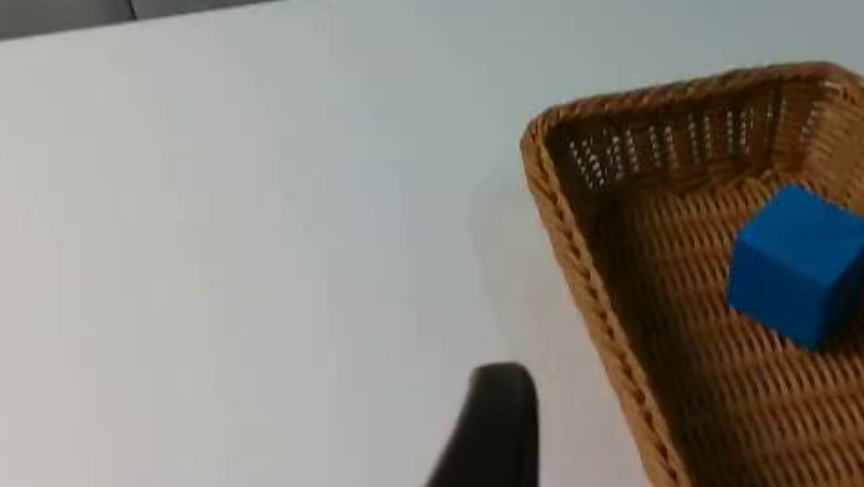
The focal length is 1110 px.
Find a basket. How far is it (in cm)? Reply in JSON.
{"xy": [691, 95], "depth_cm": 62.2}
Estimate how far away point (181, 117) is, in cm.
72.7
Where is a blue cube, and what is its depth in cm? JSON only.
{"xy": [801, 265], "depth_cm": 52.2}
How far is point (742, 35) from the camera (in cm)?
76.6
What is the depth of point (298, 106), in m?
0.730
